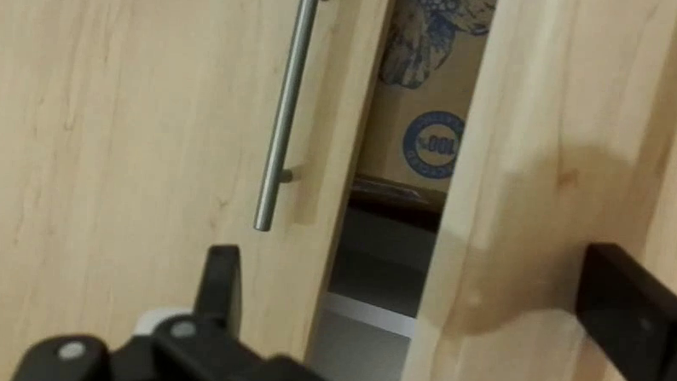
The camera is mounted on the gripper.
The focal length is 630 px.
1. Depth comparison between the spot at (373,294) and the spot at (321,298): which is farther?
The spot at (373,294).
2. Depth comparison between the spot at (643,332) and the spot at (95,328): which is farther?
The spot at (95,328).
3. Distance between the spot at (112,238) and the spot at (373,294) please
Use centimeters.
22.0cm.
4. The spot at (112,238) — depth in centimeters?
48.4cm.
5. the camera and the spot at (361,297) more than 74cm apart?
Nope.
6. the depth at the spot at (176,261) in centimeters?
46.5cm.
